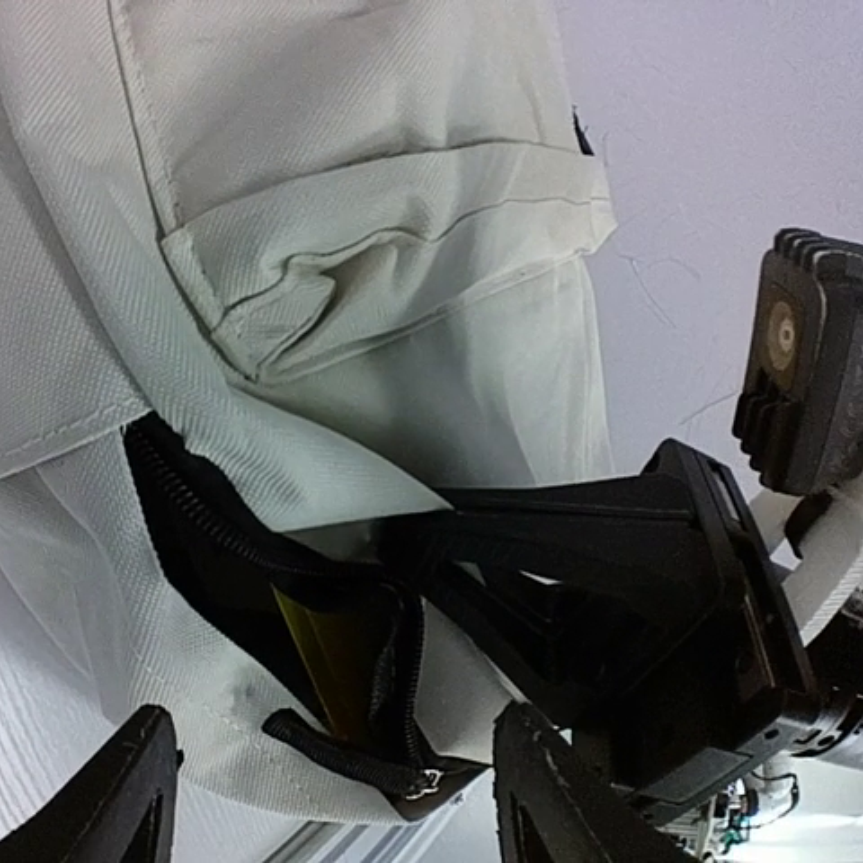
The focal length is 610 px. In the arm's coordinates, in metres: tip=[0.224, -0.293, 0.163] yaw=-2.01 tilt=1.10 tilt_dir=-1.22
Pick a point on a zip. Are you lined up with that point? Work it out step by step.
Zip: at (414, 781)
Spot straight below the gripper: (193, 696)
Error right in the picture ~ 0.054 m
Error up in the picture ~ -0.030 m
Picture right, in the arm's axes = (cos(yaw), sin(yaw)) = (cos(-2.01), sin(-2.01)) = (-0.425, -0.905)
Picture up, in the arm's axes = (-sin(yaw), cos(yaw)) = (0.905, -0.425)
Move = error right * picture right + error up * picture up = 0.054 * (-0.425, -0.905) + (-0.030) * (0.905, -0.425) = (-0.050, -0.036) m
Target = tip + move = (0.224, -0.293) + (-0.050, -0.036) = (0.174, -0.329) m
Length of the move = sqrt((-0.050)**2 + (-0.036)**2) = 0.062 m
Lined up (within 0.02 m)? 0.062 >= 0.02, so no
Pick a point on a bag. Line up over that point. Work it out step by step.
Bag: at (218, 277)
Spot straight below the gripper: (193, 696)
Error right in the picture ~ -0.014 m (measured in the arm's xy plane; from this camera angle, the point appears right of the landing spot)
Error up in the picture ~ 0.081 m
Picture right, in the arm's axes = (cos(yaw), sin(yaw)) = (cos(-2.01), sin(-2.01)) = (-0.425, -0.905)
Picture up, in the arm's axes = (-sin(yaw), cos(yaw)) = (0.905, -0.425)
Move = error right * picture right + error up * picture up = -0.014 * (-0.425, -0.905) + 0.081 * (0.905, -0.425) = (0.079, -0.022) m
Target = tip + move = (0.224, -0.293) + (0.079, -0.022) = (0.303, -0.315) m
Length of the move = sqrt(0.079**2 + (-0.022)**2) = 0.082 m
Lined up to begin with (within 0.02 m)? 0.082 >= 0.02, so no
